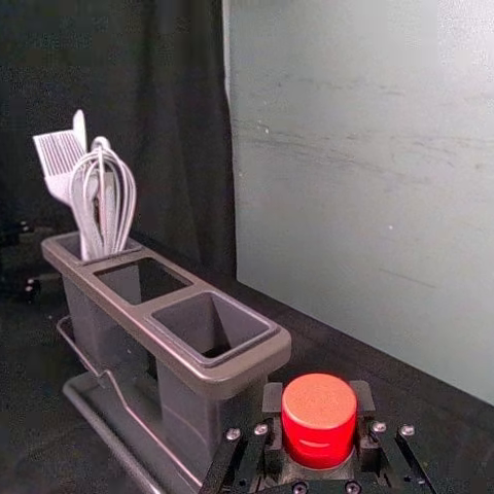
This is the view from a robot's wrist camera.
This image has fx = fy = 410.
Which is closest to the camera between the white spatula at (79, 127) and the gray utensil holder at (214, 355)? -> the gray utensil holder
